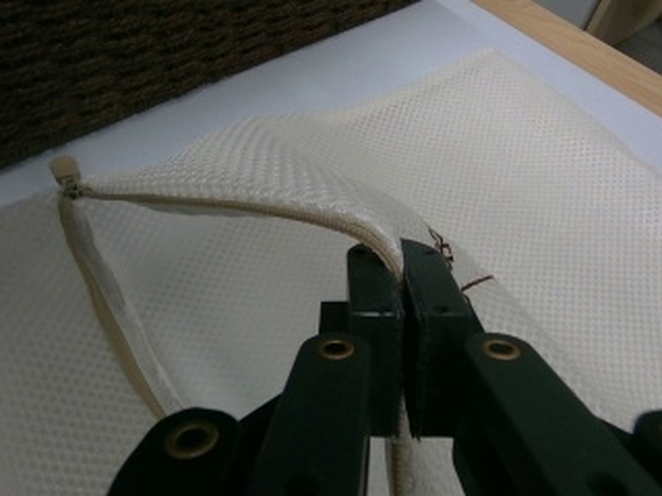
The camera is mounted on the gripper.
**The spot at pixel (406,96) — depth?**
305 mm

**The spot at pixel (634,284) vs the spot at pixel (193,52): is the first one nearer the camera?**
yes

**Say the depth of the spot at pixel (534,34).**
377 mm

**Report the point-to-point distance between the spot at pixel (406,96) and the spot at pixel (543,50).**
131 mm

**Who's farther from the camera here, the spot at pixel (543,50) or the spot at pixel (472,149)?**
the spot at pixel (543,50)

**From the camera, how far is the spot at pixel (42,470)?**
175 mm

